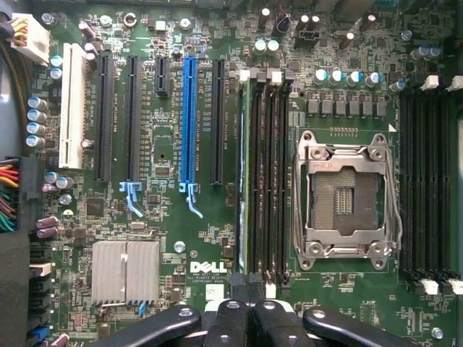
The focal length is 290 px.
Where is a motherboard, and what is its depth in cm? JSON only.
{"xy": [214, 144], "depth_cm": 20.7}
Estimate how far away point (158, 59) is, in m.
0.200
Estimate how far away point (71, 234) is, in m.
0.204
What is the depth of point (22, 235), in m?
0.174
